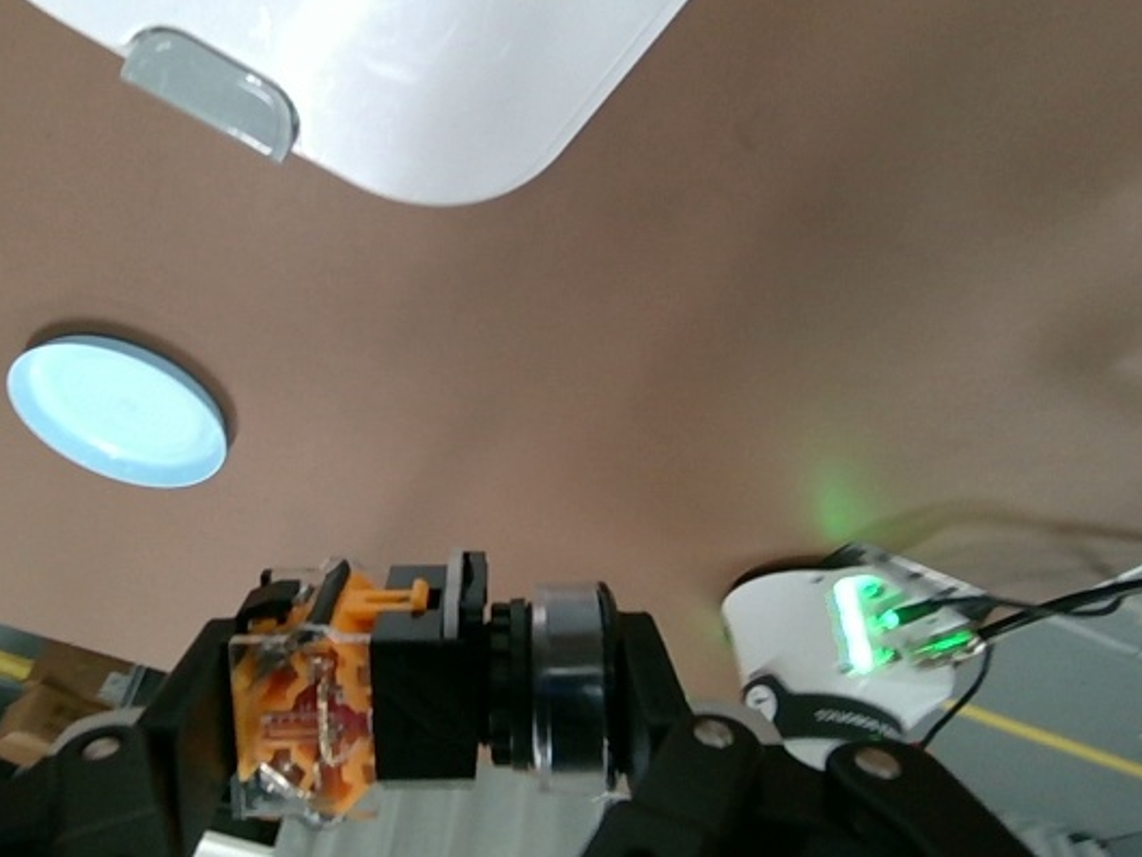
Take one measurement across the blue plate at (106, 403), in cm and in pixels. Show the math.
Physical span ≈ 18.6 cm
Edges: (18, 359), (222, 461)
Span in the image = √((222 - 18)² + (461 - 359)²) = 228 px
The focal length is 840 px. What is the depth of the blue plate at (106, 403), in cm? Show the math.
Distance = focal length × physical span / span in the image = 840 × 18.6 / 228 = 68.5 cm
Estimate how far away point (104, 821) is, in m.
0.091
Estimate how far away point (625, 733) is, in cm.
13.6
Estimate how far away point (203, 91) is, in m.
0.304
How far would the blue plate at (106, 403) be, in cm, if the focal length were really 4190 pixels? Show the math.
Distance = focal length × physical span / span in the image = 4190 × 18.6 / 228 = 341.8 cm
